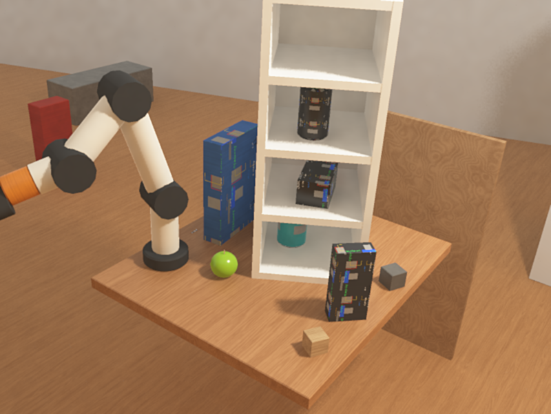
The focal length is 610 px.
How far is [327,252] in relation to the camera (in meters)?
1.52

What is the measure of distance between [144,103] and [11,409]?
113.1 centimetres

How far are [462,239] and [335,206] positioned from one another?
0.69 m

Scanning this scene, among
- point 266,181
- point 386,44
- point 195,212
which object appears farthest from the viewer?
point 195,212

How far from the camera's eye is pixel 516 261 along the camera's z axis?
270.1 centimetres

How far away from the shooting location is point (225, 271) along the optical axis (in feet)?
4.59

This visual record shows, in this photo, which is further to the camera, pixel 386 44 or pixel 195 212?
pixel 195 212

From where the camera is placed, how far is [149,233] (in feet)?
9.00

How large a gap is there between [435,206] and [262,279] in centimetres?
74.8

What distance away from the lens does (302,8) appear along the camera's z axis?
1409 mm

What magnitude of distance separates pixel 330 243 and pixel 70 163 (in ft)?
2.24

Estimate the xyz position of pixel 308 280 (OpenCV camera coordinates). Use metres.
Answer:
(0.078, 0.172, 1.425)

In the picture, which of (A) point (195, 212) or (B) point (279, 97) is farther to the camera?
(A) point (195, 212)

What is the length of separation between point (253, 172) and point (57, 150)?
0.55 meters

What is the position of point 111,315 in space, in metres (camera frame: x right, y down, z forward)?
(-0.600, 0.396, 2.222)

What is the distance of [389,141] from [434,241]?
434 millimetres

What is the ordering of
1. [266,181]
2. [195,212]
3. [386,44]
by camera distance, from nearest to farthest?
[386,44], [266,181], [195,212]

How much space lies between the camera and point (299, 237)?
1514 mm

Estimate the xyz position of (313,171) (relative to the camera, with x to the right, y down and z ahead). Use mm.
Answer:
(89, -83, 1416)

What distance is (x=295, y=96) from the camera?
1.51 meters

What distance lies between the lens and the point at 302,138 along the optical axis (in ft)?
4.40

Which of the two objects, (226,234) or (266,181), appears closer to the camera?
(266,181)

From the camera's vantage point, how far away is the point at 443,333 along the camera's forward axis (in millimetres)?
2083
